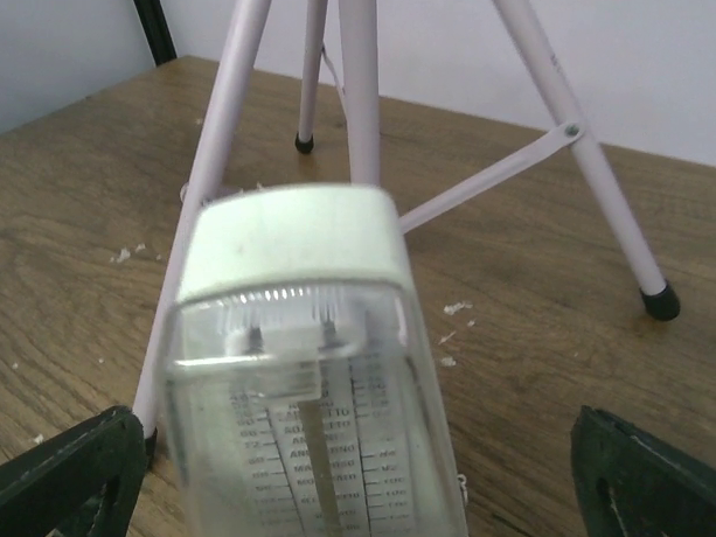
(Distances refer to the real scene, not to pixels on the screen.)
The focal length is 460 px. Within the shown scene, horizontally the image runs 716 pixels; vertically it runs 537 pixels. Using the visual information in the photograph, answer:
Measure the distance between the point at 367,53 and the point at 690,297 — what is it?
0.275 metres

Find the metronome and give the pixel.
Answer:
[312, 377]

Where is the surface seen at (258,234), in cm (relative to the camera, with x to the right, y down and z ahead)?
(-1.7, -0.6, 7.6)

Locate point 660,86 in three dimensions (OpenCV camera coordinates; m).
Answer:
(0.278, -0.167, 0.421)

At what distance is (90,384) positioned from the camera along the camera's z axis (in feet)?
0.954

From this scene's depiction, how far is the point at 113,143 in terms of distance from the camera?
533 mm

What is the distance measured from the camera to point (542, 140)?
0.238 meters

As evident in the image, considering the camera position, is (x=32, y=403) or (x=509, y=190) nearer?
(x=32, y=403)

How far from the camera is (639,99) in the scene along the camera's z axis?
1.431 feet

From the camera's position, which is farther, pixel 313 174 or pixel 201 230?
pixel 313 174

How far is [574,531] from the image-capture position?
21.7 centimetres

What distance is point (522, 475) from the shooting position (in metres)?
0.237

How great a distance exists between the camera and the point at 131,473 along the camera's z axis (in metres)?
0.089

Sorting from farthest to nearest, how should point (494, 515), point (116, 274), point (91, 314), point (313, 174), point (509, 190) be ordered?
point (313, 174)
point (509, 190)
point (116, 274)
point (91, 314)
point (494, 515)

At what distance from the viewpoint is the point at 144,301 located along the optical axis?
13.45 inches

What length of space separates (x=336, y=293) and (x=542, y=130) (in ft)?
1.658

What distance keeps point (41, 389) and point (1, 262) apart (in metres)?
0.164

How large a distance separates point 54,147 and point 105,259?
25.4 cm
